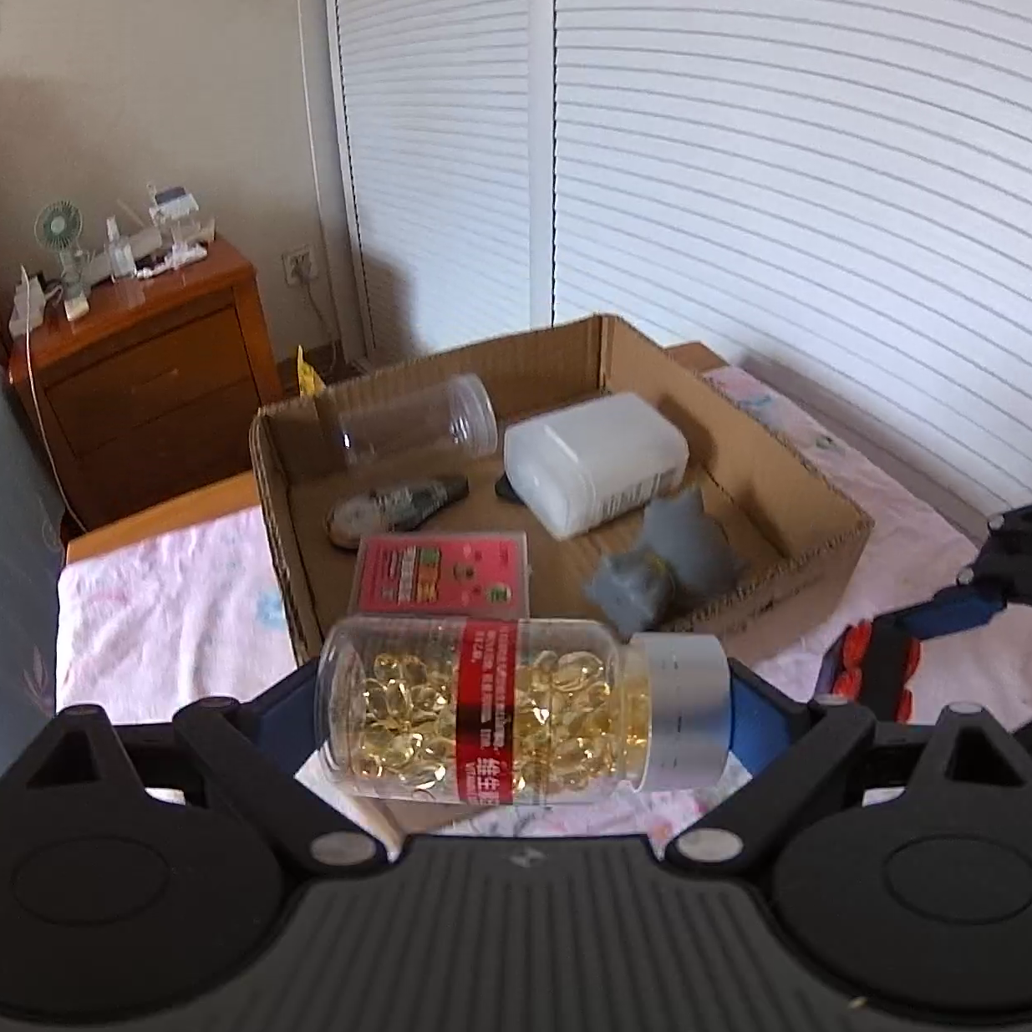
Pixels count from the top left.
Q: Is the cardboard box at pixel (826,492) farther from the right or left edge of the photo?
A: left
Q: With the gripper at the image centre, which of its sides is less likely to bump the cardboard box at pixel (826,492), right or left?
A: left
